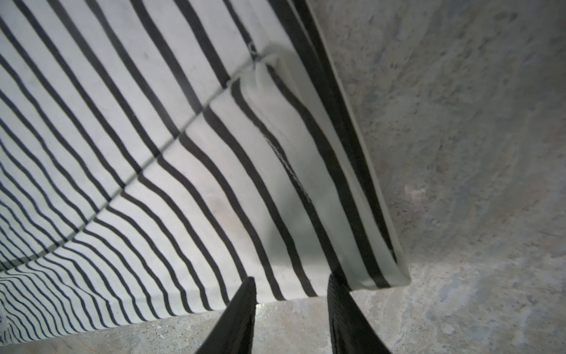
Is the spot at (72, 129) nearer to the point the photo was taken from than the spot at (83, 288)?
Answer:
Yes
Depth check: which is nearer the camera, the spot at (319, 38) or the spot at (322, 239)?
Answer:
spot at (319, 38)
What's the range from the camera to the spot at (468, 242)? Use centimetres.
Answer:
8.5
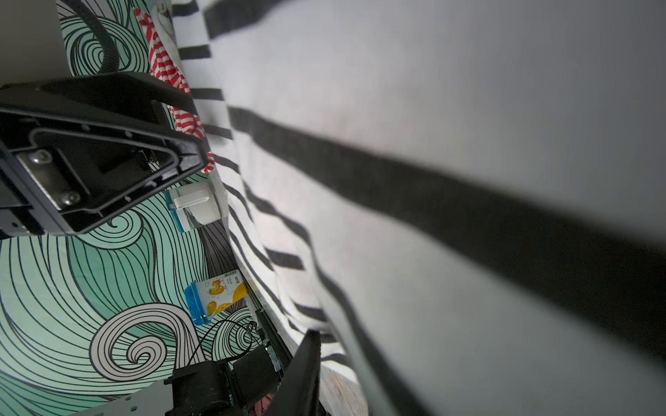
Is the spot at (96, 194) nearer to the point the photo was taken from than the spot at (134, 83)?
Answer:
Yes
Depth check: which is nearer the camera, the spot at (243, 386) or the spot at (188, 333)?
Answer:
spot at (243, 386)
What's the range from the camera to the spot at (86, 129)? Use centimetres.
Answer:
11.0
